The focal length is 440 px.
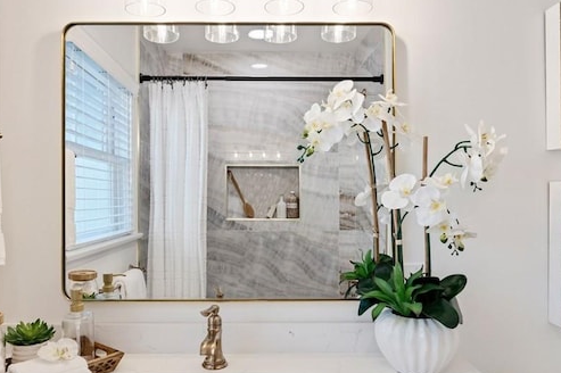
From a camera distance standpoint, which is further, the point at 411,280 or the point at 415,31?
the point at 415,31

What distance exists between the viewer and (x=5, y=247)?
1.26m

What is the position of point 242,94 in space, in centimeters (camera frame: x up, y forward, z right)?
(27, 131, -11)

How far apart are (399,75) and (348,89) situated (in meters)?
0.28

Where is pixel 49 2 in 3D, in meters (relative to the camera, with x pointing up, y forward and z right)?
(0.55, 1.33, -0.69)

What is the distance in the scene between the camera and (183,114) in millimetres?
1313

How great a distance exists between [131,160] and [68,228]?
10.7 inches

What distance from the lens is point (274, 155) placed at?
4.30 ft

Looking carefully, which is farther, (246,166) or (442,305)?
(246,166)

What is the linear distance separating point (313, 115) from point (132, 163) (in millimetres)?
560

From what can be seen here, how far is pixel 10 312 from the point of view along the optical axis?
1.30 metres

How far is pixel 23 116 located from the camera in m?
1.31

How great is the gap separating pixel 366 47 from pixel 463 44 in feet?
0.98

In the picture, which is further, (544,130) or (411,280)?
(544,130)

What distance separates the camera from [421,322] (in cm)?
110

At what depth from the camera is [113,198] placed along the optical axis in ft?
4.31

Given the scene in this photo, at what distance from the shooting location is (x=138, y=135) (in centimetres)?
131

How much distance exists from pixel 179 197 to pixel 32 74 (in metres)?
0.57

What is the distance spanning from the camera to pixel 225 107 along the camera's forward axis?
132cm

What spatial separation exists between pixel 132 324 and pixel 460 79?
4.04ft

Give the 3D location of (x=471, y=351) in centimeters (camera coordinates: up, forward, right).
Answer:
(-50, 133, 58)
